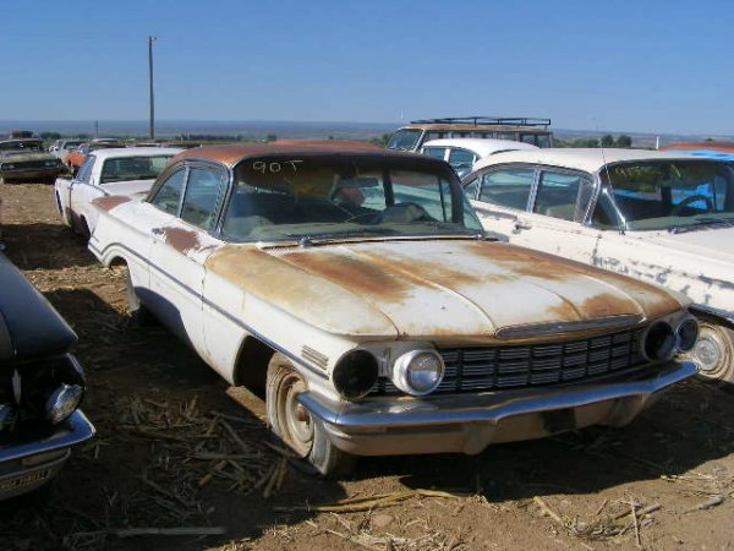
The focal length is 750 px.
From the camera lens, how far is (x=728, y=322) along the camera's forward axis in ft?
16.0

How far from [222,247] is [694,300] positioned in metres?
3.05

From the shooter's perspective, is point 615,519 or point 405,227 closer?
point 615,519

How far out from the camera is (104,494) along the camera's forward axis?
3.29 metres

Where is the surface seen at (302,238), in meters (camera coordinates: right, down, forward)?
(-0.36, -0.21, 4.20)

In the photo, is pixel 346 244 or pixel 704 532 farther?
pixel 346 244

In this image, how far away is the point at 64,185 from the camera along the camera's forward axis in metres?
10.2

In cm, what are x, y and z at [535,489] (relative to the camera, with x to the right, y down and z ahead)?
(80, 101, 356)

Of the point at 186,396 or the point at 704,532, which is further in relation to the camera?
the point at 186,396

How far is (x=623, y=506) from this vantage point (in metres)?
3.43

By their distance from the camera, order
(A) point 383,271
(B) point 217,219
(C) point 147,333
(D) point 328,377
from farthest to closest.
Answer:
(C) point 147,333 > (B) point 217,219 > (A) point 383,271 > (D) point 328,377

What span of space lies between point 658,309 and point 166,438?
8.33ft

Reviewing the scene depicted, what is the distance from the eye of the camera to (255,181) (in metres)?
4.43

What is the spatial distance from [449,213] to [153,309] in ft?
6.73

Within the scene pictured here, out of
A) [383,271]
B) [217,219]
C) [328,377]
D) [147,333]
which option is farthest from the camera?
[147,333]

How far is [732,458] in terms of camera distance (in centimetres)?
403

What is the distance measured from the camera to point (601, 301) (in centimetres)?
346

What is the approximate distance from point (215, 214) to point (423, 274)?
4.76 feet

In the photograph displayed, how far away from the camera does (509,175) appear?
6.91 meters

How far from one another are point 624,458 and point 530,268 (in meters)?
1.13

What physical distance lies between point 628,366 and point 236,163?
8.09 feet

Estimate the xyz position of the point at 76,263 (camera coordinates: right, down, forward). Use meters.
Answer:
(-3.15, -0.13, 8.16)

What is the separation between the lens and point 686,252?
5125mm
